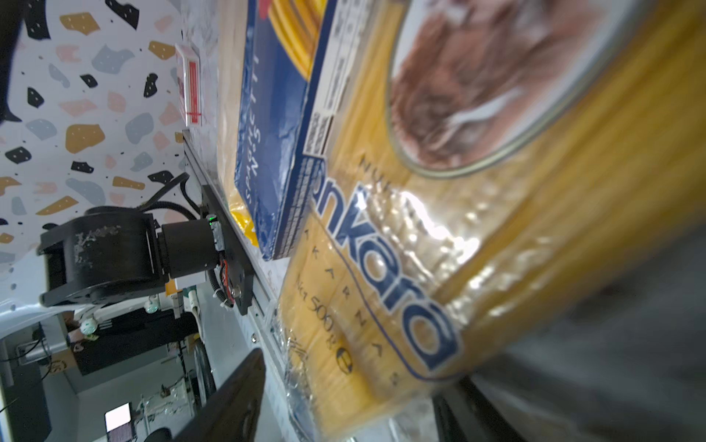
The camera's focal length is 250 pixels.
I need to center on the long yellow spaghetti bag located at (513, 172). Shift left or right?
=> Relative to the gripper, the long yellow spaghetti bag located at (513, 172) is on the right.
